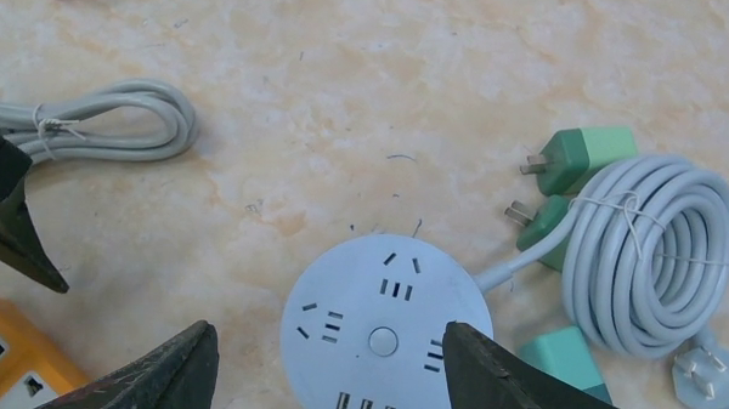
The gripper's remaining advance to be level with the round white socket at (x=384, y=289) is 7.8 cm.
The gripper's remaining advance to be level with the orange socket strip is 4.8 cm.
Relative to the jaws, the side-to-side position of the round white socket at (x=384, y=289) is 2.2 cm right.
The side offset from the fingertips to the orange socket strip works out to 16.9 cm left.
